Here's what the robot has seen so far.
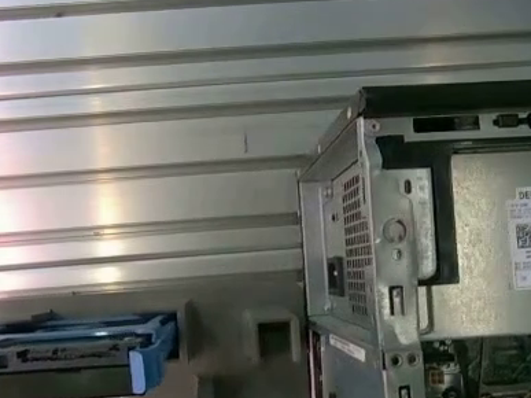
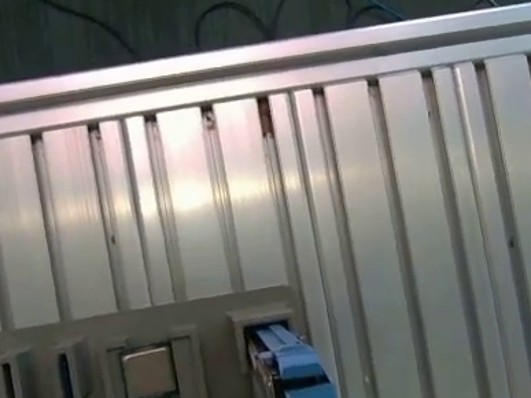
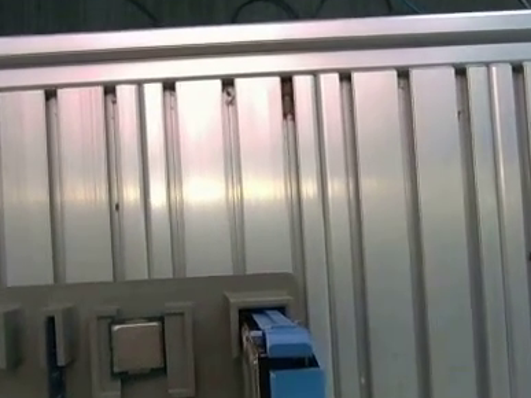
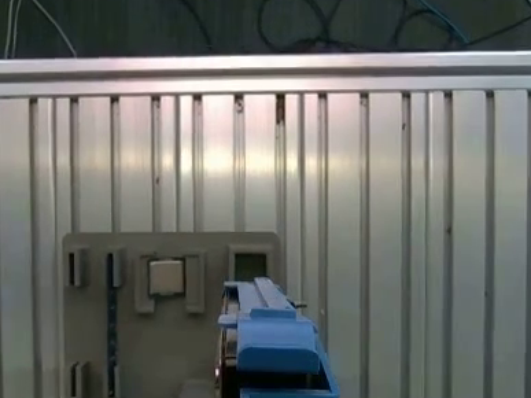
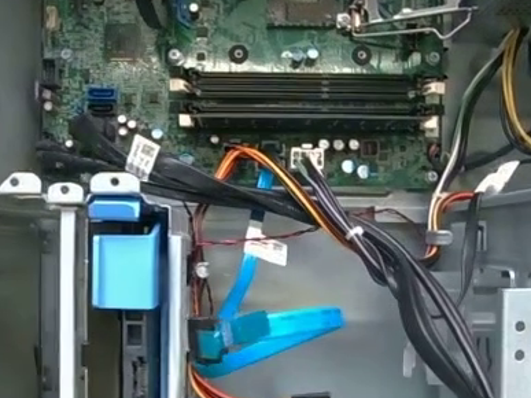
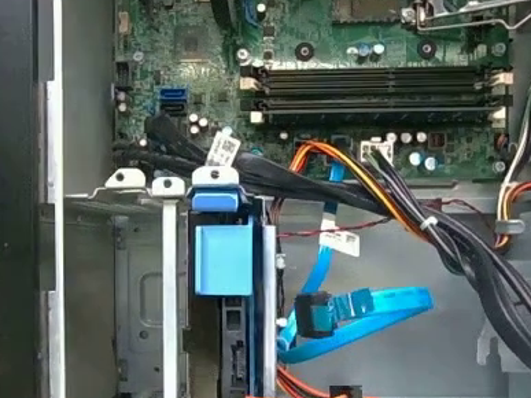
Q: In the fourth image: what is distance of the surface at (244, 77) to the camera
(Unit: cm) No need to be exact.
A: The depth is 54 centimeters.
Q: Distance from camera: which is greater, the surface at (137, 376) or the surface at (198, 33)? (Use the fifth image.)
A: The surface at (198, 33) is the more distant one.
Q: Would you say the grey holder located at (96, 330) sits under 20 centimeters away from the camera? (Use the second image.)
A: no
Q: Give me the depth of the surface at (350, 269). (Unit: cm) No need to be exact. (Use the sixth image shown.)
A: Close to 36 centimeters.
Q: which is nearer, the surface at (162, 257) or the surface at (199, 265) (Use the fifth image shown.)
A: The closer one is the surface at (162, 257).
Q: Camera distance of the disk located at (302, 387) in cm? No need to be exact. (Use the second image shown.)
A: That's 22 centimeters.
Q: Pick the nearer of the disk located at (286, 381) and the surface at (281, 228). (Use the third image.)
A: The disk located at (286, 381), it seems.
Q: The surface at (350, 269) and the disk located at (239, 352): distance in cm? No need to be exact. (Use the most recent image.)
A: Around 17 centimeters, point to point.
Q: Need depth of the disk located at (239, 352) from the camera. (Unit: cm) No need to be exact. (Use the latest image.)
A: It's roughly 21 centimeters from the lens.
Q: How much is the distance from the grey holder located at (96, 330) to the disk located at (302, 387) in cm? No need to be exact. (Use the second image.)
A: 19 centimeters or so.
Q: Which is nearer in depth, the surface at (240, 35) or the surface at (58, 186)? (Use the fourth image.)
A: the surface at (58, 186)
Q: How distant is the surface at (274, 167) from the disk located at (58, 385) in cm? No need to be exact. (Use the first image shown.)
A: 22 centimeters
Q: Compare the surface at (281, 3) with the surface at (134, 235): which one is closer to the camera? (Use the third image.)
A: Pretty sure it's the surface at (134, 235).
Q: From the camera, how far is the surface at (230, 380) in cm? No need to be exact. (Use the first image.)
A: About 36 centimeters from the camera.
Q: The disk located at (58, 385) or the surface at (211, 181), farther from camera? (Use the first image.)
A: The surface at (211, 181) is further.
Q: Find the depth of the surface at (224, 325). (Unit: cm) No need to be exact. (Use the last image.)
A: It's roughly 21 centimeters from the lens.
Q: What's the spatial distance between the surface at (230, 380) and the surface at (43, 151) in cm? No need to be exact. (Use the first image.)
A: 21 centimeters
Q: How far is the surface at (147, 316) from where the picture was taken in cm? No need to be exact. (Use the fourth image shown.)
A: Looks like 51 centimeters.
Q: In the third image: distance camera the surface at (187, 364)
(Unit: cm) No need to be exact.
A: Estimated at 33 centimeters.
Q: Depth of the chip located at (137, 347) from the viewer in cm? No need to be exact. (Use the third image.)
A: About 33 centimeters from the camera.
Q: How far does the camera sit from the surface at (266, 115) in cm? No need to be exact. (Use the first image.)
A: About 39 centimeters from the camera.
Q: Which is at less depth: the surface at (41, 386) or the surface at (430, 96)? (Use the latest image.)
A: The surface at (41, 386) is nearer the lens.
